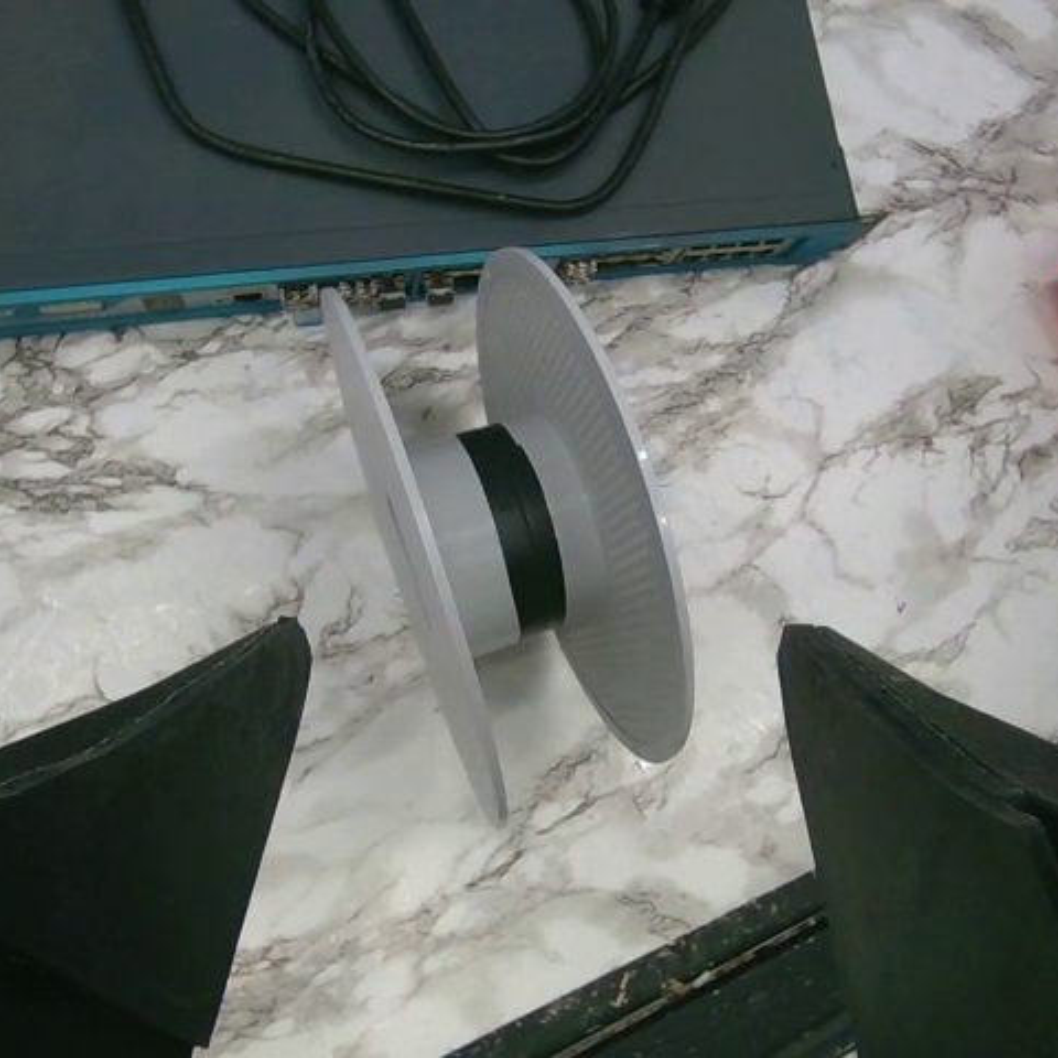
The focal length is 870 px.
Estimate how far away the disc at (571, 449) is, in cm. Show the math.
True span ≈ 17.8 cm
Edge pixels: (508, 250), (669, 757)
Span in pixels = √((669 − 508)² + (757 − 250)²) = 532 px
Distance = focal length × true span ÷ span in pixels = 870 × 17.8 ÷ 532 = 29.1 cm
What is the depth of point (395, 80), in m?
0.40
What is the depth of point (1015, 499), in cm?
50.5
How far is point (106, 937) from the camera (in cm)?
8.5
